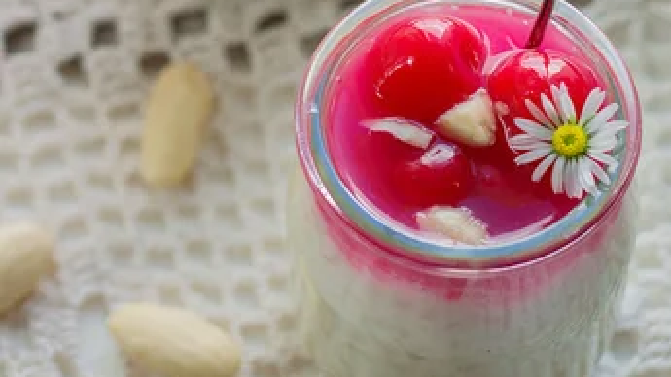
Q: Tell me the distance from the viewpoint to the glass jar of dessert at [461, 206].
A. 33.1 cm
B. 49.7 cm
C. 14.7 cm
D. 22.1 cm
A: B
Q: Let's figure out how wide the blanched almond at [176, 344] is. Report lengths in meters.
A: 0.014 m.
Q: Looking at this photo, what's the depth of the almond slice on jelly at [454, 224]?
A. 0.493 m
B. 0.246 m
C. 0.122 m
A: A
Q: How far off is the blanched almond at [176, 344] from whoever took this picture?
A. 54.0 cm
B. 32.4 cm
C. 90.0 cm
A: A
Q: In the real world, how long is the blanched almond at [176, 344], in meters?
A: 0.027 m.
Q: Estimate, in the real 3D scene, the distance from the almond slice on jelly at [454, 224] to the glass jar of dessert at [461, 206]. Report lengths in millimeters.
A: 5 mm.
